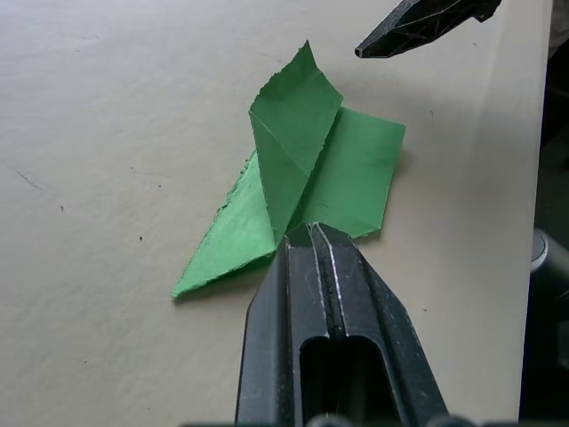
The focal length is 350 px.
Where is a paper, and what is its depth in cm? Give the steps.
Pixel: (323, 164)
Opposite edges: (243, 170), (379, 228)
Size in the image = sqrt((379 - 243)^2 + (228 - 170)^2) = 148 px
True size: about 6.8 cm
Distance = focal length * true size / size in the image = 350 * 6.8 / 148 = 16.1 cm
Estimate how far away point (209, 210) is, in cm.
15.1
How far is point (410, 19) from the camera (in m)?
0.17
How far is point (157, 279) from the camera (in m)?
0.13
